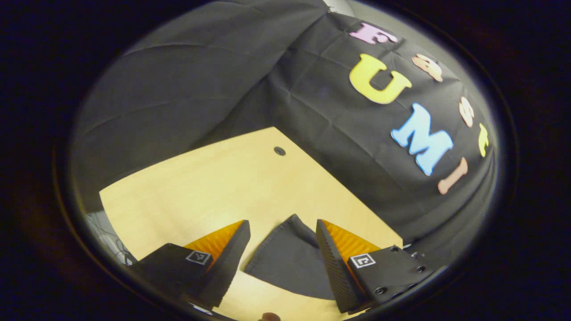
The camera's distance to pixel (401,174) comes out to 64 centimeters.
Measured in 3D, the distance from pixel (273,158) to pixel (301,167) is 14 centimeters.
Of pixel (374,207) and pixel (284,175), the camera is closer to pixel (284,175).
Measured in 3D, the distance from pixel (371,173) to pixel (401,174) is 21 centimeters.
A straight line from pixel (284,175) to pixel (374,207) would be 69 centimeters long.
The image puts pixel (234,174) at a depth of 40 centimeters.
Comparing pixel (273,158) with pixel (371,173), the nearer to the camera is pixel (273,158).
